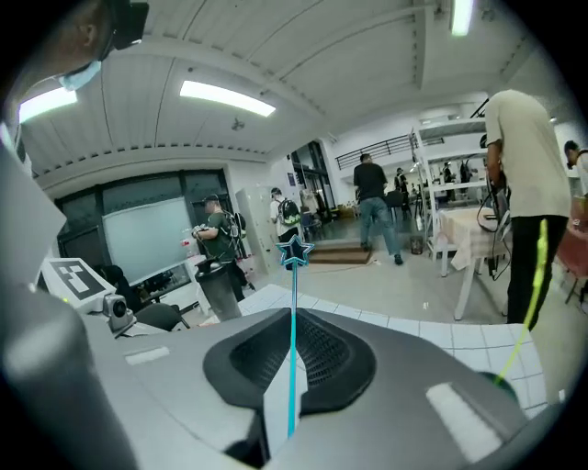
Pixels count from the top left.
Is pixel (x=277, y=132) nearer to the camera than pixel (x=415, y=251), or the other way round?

pixel (x=415, y=251)

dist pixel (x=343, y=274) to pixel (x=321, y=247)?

3.4 ft

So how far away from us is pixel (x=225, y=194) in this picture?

9.5 ft

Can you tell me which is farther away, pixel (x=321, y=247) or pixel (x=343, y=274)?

pixel (x=321, y=247)

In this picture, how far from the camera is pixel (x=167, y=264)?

6.6 ft

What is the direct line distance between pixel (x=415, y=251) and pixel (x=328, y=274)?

4.9 ft

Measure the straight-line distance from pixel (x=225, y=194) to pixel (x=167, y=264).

6.2 ft

